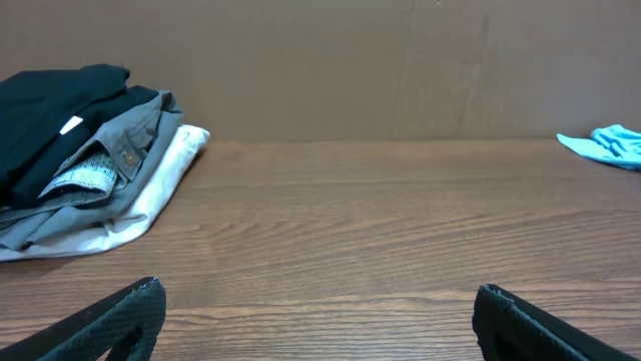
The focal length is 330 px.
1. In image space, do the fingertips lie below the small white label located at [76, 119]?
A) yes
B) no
A
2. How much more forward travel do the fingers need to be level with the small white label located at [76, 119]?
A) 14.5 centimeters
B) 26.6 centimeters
B
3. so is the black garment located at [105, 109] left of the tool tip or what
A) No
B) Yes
B
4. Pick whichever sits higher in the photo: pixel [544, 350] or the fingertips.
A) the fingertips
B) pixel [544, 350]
A
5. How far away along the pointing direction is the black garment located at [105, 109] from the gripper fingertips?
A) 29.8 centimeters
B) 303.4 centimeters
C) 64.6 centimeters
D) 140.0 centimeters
A
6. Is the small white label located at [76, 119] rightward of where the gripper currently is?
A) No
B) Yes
A
